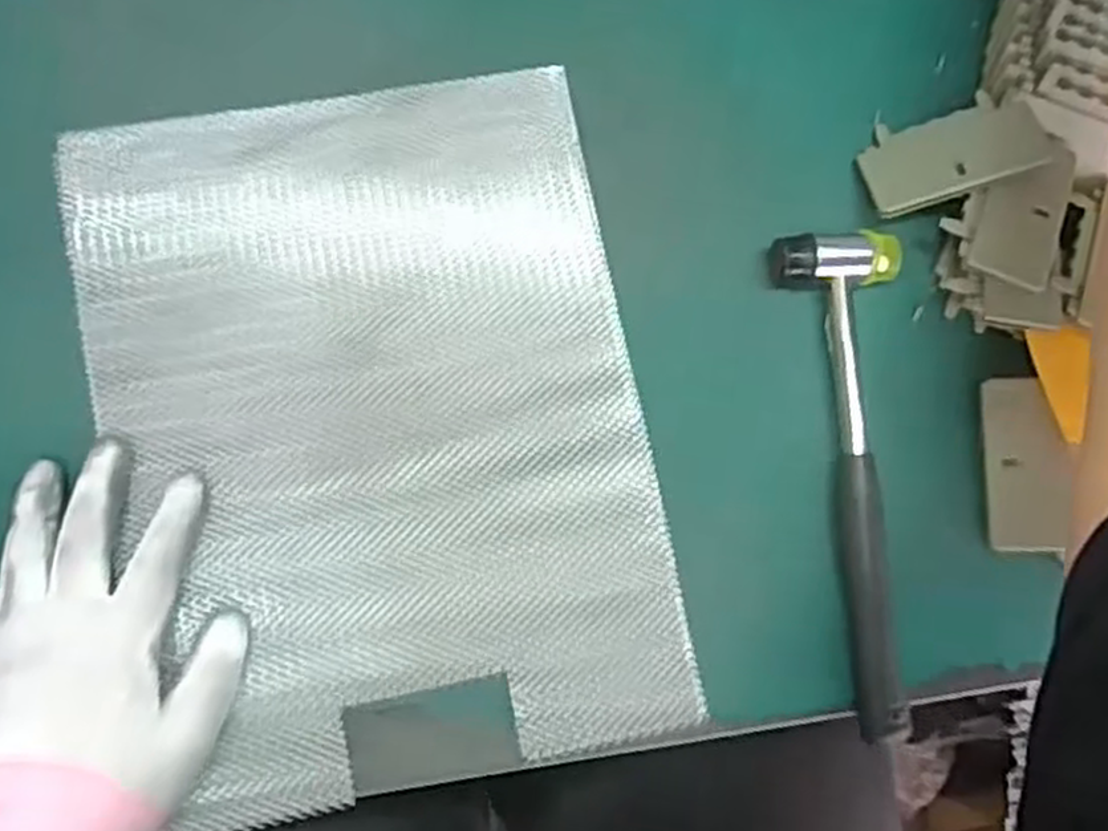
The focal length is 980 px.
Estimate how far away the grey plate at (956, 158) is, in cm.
49.1
